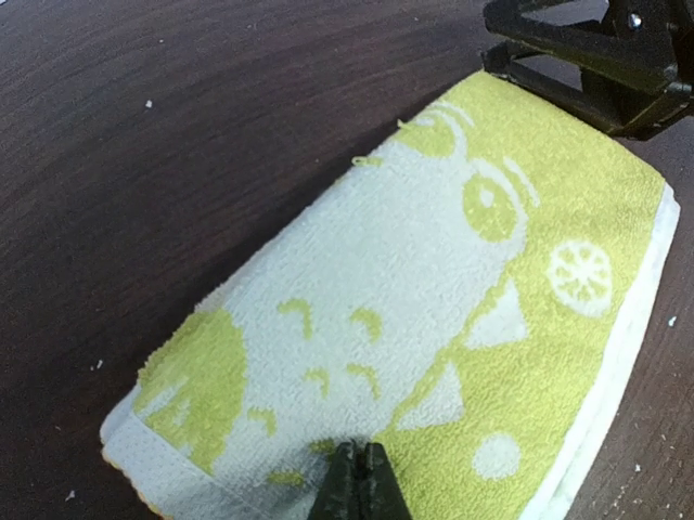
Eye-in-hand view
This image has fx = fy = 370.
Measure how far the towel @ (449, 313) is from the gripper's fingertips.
5.0 cm

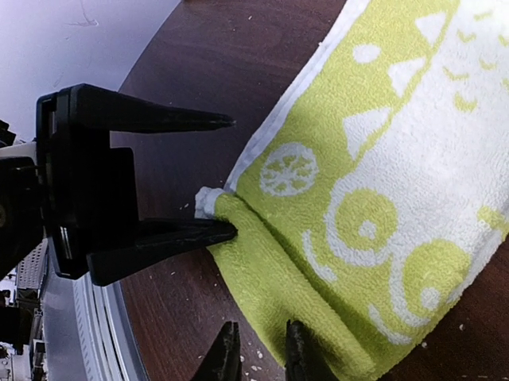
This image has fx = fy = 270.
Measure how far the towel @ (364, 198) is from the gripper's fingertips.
6.5 cm

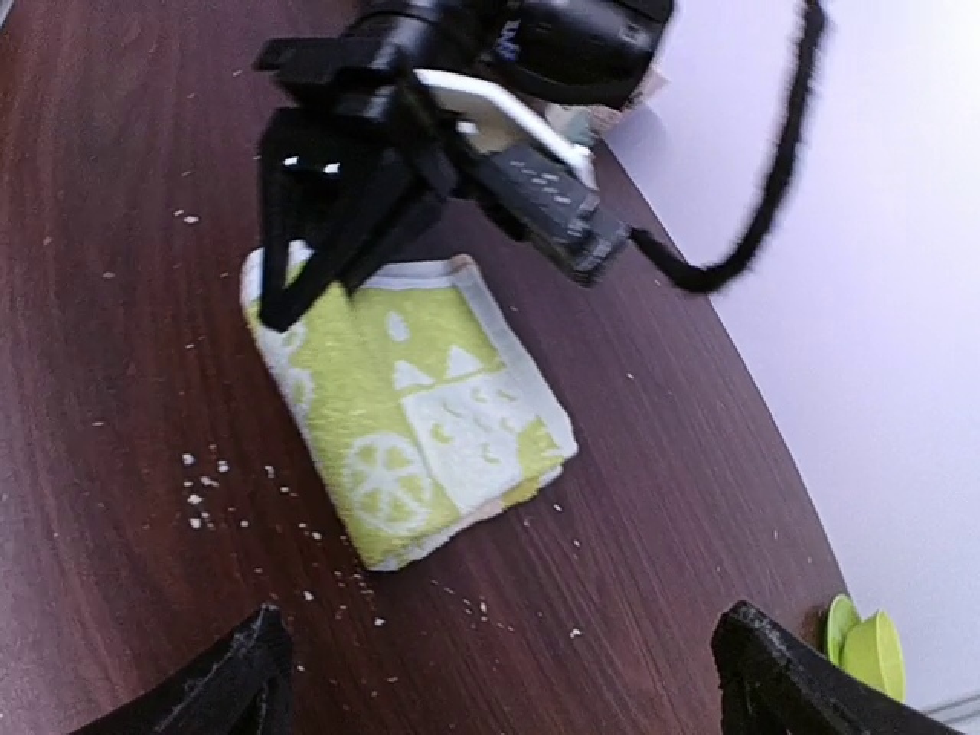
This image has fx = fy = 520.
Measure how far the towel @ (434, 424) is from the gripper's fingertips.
13.1 cm

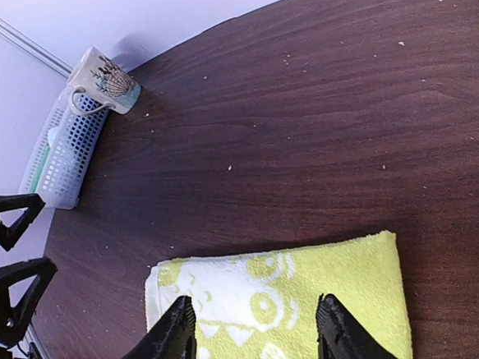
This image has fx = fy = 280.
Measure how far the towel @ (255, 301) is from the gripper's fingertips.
11.2 cm

